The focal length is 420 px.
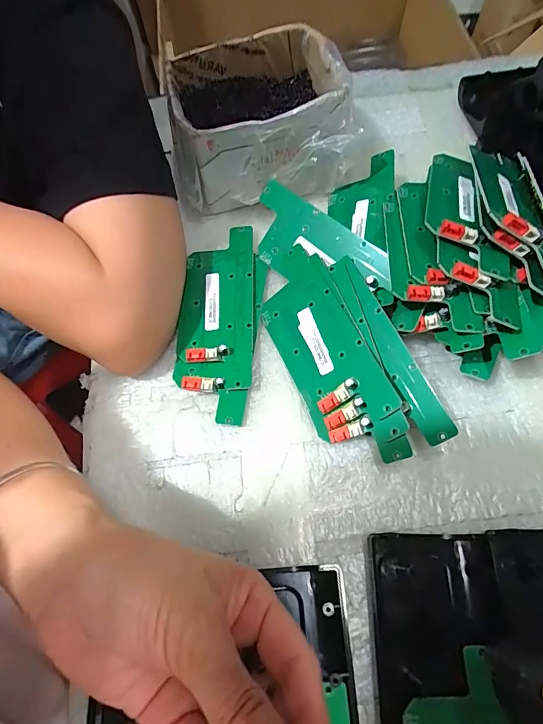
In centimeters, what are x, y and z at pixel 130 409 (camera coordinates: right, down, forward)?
(-9.7, 3.3, 28.6)

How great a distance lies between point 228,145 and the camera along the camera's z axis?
0.968ft

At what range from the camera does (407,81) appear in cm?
40.7

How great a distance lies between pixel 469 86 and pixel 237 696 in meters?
0.475

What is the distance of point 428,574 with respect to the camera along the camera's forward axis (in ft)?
0.784

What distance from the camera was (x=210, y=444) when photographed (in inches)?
10.85

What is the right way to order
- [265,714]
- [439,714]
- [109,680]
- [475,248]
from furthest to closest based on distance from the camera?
[475,248] > [439,714] > [109,680] > [265,714]

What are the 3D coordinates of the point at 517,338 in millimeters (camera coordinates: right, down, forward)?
(149, -14, 252)

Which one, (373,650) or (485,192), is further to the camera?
(485,192)

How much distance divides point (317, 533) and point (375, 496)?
4.3cm

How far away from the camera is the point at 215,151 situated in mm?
298

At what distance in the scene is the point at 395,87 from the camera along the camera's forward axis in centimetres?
40.5

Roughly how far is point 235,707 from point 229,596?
40 mm

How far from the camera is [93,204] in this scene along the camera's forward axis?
0.843ft

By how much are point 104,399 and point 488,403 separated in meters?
0.263

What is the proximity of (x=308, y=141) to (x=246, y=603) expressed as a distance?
11.67 inches

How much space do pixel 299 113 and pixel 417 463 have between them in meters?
0.251

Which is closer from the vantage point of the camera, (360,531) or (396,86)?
(360,531)

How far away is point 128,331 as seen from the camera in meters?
0.271

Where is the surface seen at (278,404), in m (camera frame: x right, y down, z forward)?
(0.005, 0.029, 0.285)

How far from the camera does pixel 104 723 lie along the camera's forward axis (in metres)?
0.215

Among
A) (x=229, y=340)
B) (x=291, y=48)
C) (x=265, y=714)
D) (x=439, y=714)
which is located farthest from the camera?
(x=291, y=48)

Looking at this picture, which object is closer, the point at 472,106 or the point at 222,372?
the point at 222,372
